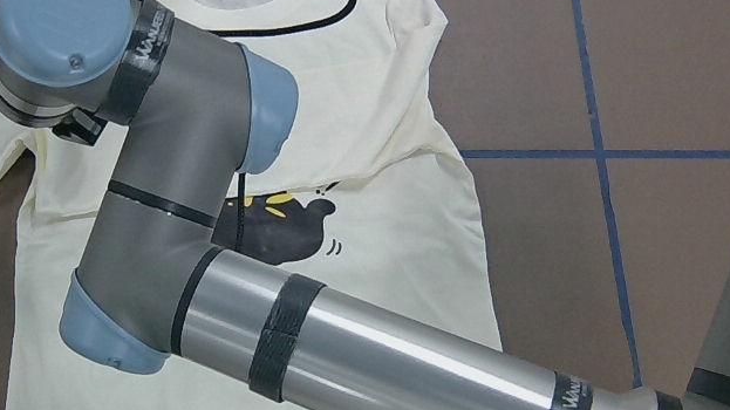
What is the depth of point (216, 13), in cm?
96.2
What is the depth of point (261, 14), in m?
0.961
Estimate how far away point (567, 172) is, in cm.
89.8
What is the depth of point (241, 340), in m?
0.489
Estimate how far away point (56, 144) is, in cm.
88.6
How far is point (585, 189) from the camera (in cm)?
89.1
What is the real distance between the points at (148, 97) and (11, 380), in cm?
41.9
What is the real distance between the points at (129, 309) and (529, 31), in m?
0.681
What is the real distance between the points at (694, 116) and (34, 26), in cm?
78.0
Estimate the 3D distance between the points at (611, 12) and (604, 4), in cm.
1.4
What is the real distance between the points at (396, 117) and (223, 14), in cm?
24.2
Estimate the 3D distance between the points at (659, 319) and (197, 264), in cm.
55.9
